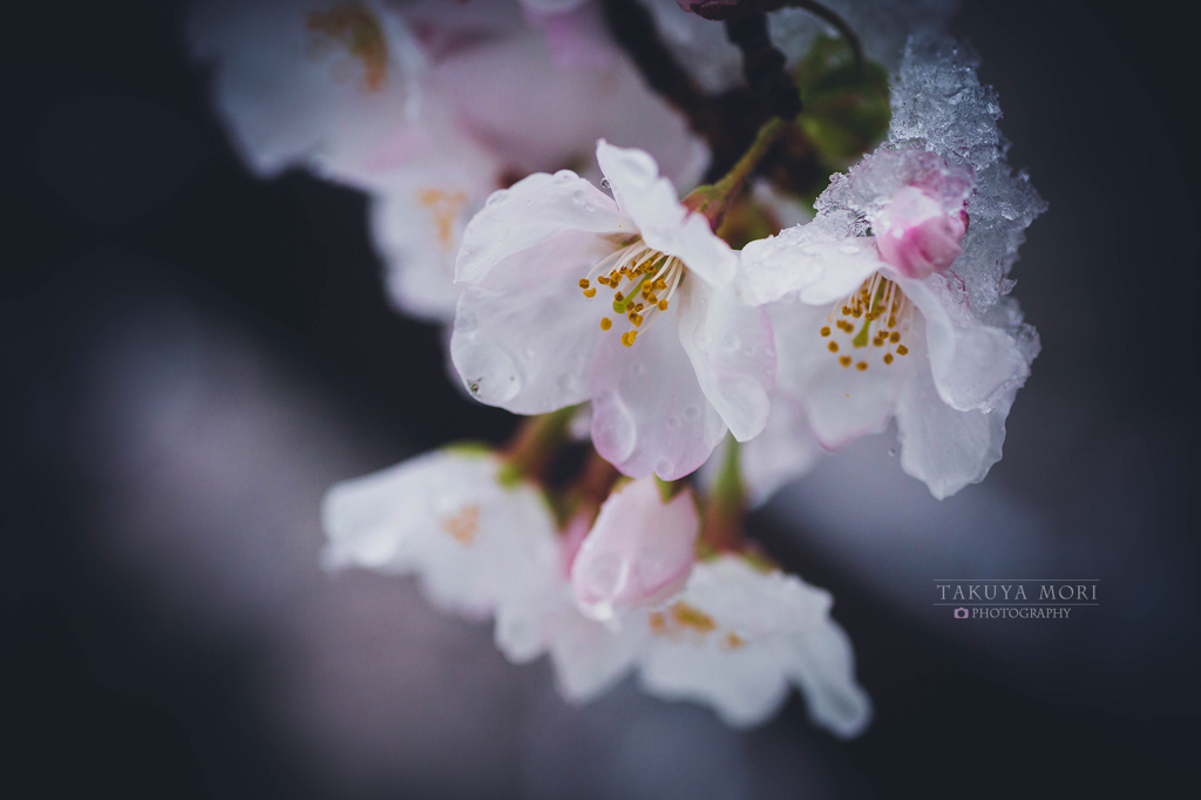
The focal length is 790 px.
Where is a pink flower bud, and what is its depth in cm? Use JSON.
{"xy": [636, 550], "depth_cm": 7.1}
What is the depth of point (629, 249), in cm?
7.4
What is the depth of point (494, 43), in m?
0.086
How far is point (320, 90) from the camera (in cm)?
10.0
